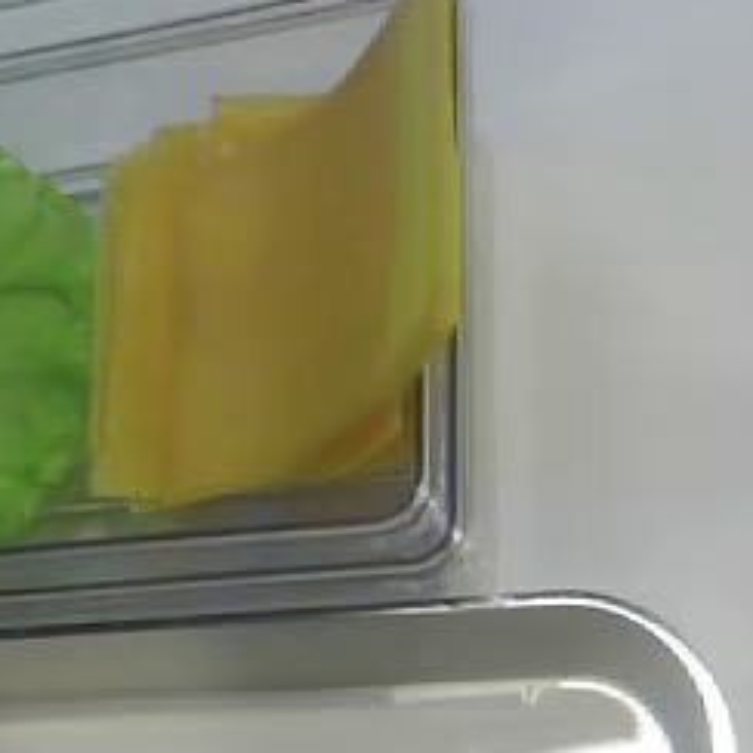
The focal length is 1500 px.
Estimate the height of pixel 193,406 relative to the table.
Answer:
It's 3.7 cm up.
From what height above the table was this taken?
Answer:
It's 29.7 cm up.
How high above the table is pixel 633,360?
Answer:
It's 0.0 cm up.
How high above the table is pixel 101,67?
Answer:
Its height is 3.7 cm.
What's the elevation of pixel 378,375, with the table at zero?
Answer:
Its height is 6.3 cm.
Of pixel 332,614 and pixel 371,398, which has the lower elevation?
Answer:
Pixel 332,614 is lower.
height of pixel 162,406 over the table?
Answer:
Its height is 3.5 cm.
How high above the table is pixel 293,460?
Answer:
It's 4.8 cm up.
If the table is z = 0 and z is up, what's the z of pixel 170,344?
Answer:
It's 3.4 cm up.
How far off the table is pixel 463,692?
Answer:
Its height is 0.0 cm.
